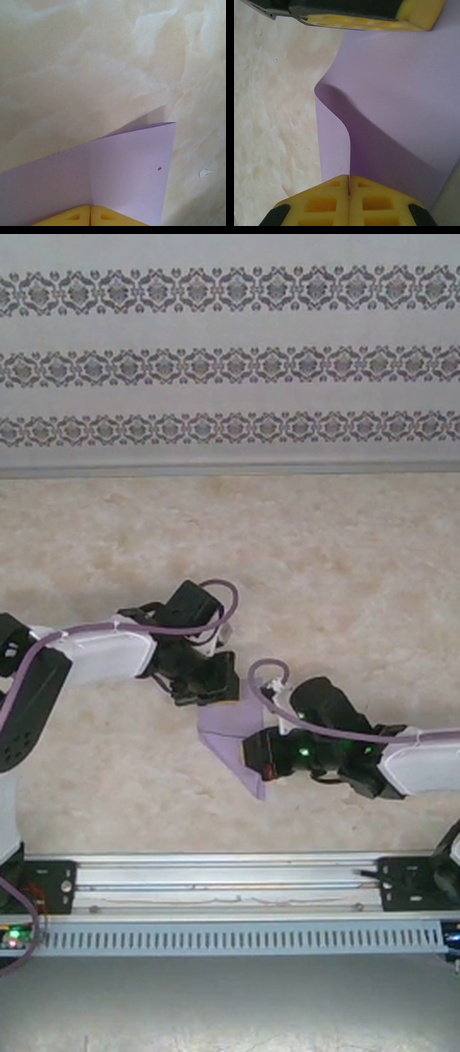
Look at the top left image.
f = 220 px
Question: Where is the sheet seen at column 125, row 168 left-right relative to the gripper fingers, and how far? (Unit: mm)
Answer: right 15 mm

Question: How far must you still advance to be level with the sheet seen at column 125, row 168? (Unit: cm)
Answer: approx. 1.1 cm

